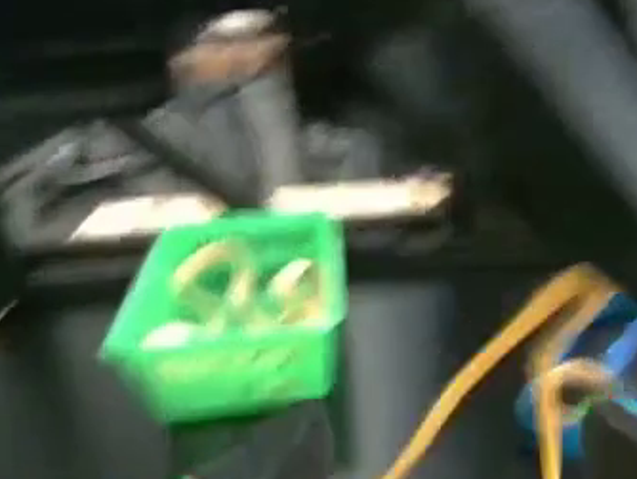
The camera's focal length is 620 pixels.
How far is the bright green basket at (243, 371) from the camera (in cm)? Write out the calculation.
Actual size ≈ 11.7 cm
Edges: (112, 326), (345, 303)
Apparent size = sqrt((345 - 112)^2 + (326 - 303)^2) = 234 px
Distance = focal length * actual size / apparent size = 620 * 11.7 / 234 = 31.0 cm
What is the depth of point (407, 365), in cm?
36.7
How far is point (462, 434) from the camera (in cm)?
31.6
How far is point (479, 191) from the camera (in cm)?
8.6
